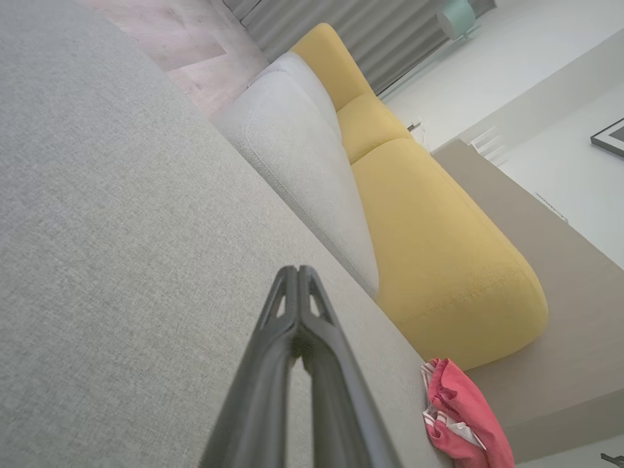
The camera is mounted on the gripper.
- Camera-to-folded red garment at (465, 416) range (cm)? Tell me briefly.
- Maybe 44.1 centimeters.
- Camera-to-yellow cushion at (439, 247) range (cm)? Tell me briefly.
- Maybe 90.5 centimeters.
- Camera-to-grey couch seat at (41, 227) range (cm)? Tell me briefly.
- Maybe 16.4 centimeters.
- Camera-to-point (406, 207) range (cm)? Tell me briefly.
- Maybe 114.2 centimeters.
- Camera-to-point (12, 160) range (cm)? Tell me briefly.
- Maybe 16.9 centimeters.
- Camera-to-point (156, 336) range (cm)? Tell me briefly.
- Maybe 18.6 centimeters.
